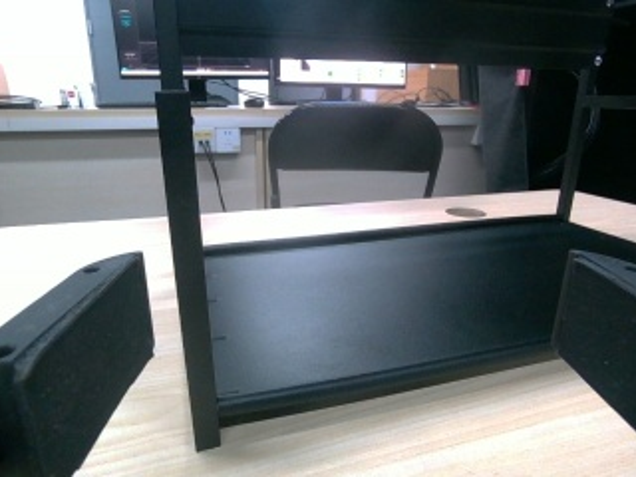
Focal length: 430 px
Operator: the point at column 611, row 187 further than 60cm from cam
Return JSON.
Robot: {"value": true}
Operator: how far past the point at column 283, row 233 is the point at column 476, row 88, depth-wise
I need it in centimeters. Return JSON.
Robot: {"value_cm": 136.2}
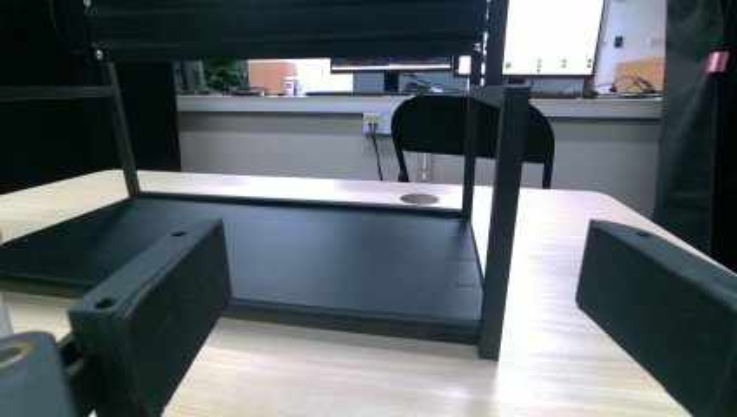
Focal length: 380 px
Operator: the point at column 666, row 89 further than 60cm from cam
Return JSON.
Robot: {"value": true}
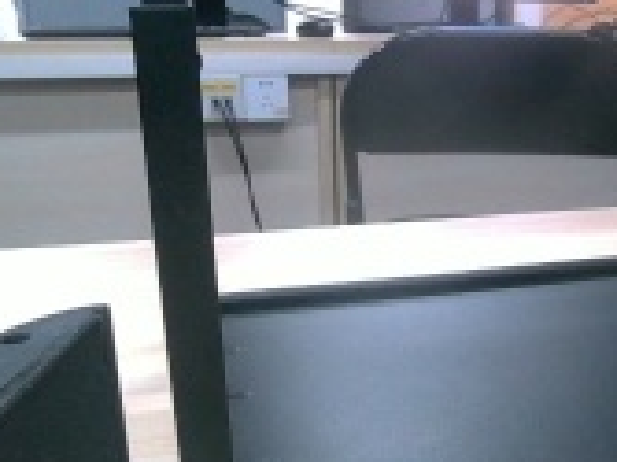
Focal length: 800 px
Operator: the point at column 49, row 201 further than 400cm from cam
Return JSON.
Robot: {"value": false}
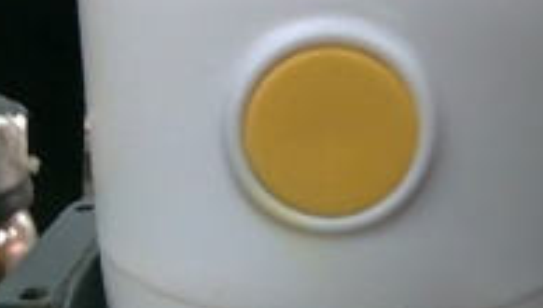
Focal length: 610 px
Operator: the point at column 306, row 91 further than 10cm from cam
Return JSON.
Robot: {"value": false}
